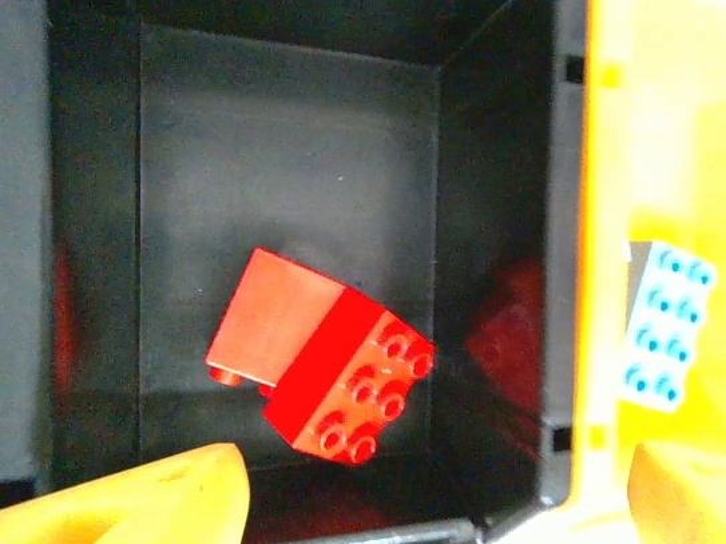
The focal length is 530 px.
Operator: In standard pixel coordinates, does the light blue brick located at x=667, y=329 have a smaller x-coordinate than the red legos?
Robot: no
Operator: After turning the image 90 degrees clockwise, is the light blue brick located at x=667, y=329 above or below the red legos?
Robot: below
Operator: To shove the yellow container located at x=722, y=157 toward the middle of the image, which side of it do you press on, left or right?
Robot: right
